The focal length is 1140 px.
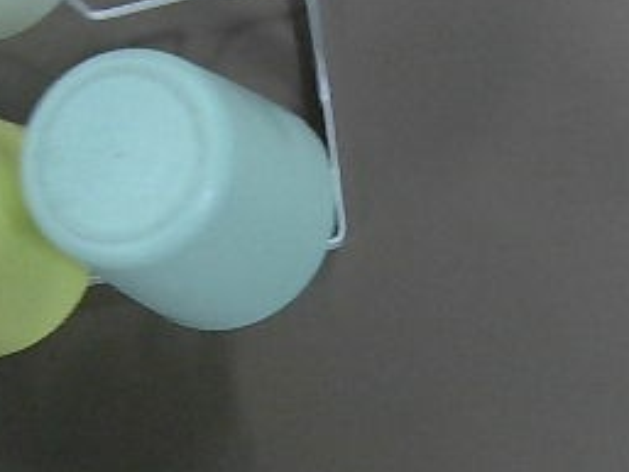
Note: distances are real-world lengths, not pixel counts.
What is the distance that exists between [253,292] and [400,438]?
0.428ft

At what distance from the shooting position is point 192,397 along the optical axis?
44.5 cm

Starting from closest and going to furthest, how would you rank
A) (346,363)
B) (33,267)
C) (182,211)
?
(182,211), (33,267), (346,363)

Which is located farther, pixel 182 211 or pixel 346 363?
pixel 346 363

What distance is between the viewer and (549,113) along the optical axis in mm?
457

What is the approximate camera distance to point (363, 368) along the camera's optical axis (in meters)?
0.443

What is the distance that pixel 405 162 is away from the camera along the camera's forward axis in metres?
0.456

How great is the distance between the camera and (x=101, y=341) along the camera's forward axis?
0.450 meters

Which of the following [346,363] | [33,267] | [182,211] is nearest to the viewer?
[182,211]

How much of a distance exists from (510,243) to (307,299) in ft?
0.274

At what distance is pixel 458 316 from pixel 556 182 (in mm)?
67

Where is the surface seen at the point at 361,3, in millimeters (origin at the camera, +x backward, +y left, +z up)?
(-468, -19, 93)

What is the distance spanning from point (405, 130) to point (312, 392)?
111 mm

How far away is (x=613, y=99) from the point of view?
0.457 meters

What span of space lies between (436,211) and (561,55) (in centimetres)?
8.2

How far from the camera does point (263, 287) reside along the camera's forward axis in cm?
33.6

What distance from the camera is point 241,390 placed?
0.444 m

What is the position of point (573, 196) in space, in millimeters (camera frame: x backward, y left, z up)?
(-451, -104, 16)

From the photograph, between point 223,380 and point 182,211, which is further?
point 223,380

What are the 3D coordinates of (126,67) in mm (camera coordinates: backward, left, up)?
(-297, 47, 42)

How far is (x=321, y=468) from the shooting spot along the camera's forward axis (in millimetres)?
437

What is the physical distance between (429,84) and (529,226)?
7.0cm
